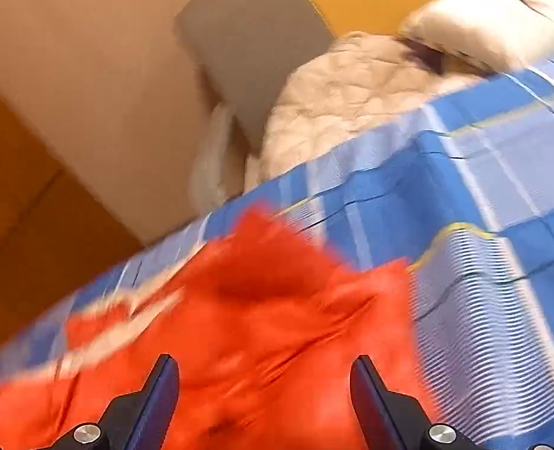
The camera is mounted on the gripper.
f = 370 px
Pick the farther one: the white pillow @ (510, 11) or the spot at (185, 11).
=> The spot at (185, 11).
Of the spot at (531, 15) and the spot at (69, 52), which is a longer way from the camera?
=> The spot at (69, 52).
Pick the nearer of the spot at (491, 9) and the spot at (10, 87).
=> The spot at (491, 9).
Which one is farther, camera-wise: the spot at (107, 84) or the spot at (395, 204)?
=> The spot at (107, 84).
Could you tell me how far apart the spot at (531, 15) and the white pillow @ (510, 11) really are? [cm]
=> About 4.5 cm.
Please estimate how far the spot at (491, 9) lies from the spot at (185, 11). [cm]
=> About 84.1 cm.
